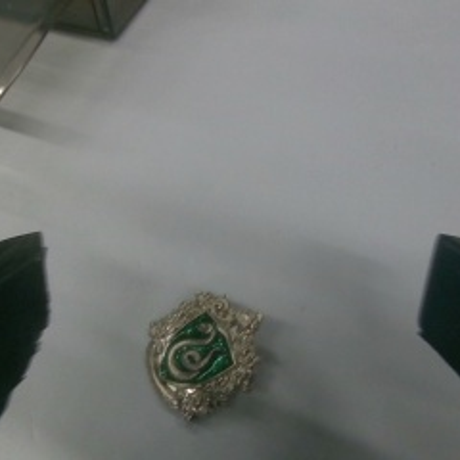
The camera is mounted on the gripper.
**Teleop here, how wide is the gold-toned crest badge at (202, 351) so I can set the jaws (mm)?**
38 mm.

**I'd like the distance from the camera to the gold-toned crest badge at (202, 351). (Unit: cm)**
12.6 cm.

